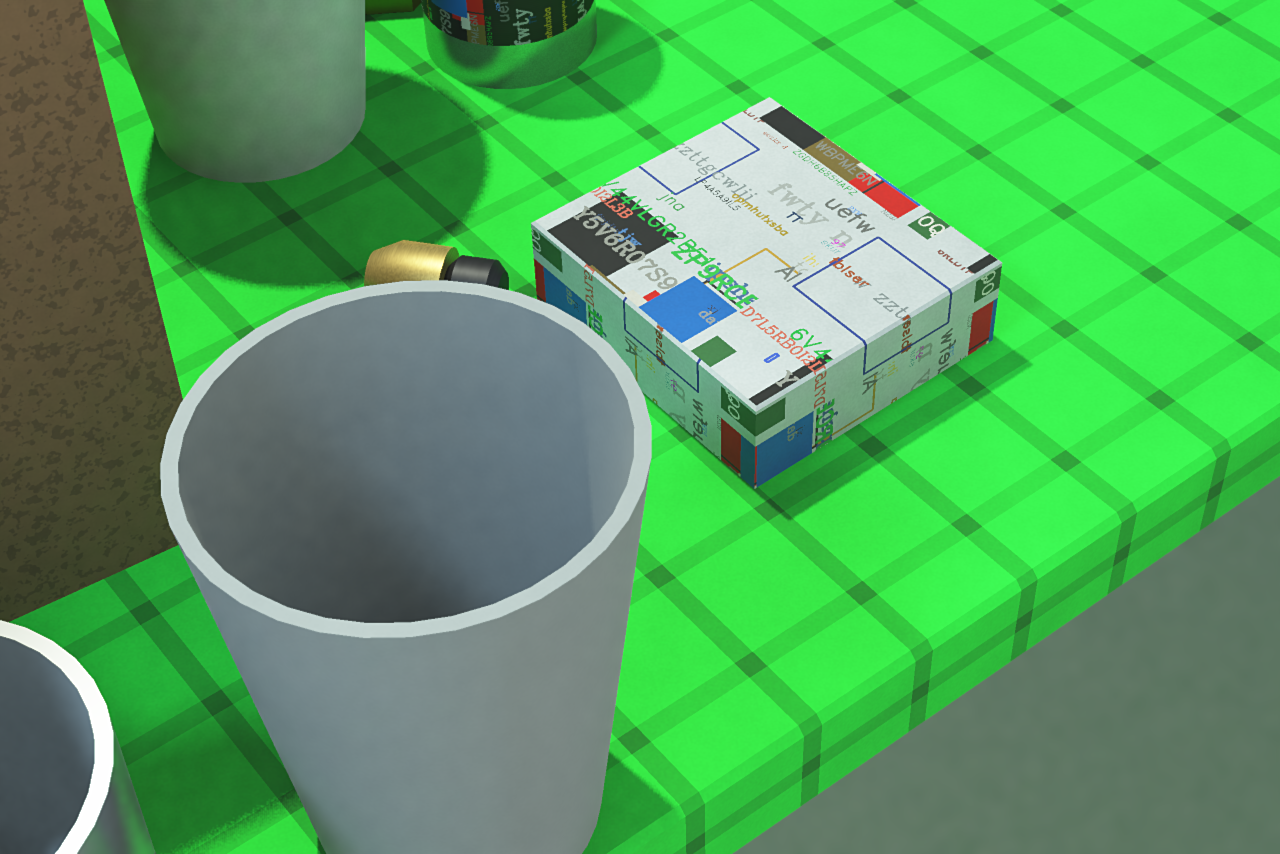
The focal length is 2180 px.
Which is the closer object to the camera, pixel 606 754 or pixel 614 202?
pixel 606 754

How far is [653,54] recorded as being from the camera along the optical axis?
0.63m

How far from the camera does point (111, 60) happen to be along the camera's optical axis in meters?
0.63

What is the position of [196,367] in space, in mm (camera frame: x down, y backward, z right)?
(-15, -542, -110)

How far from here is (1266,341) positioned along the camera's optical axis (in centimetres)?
53.9

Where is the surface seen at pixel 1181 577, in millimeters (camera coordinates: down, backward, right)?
(102, -1478, 368)

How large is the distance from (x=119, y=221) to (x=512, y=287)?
0.472 ft

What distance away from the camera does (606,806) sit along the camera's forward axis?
0.45 metres

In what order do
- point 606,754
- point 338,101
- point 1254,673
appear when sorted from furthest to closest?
point 1254,673 → point 338,101 → point 606,754

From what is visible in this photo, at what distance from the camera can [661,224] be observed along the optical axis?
53.4cm

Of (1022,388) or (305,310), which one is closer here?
(305,310)

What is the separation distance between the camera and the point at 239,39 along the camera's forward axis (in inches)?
21.72

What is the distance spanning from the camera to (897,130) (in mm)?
601

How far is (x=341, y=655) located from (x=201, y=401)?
0.06m

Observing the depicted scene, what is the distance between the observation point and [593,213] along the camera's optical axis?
0.54 m

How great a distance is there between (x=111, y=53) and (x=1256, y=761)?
3.184ft

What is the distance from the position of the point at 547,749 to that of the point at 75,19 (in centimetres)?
15.9
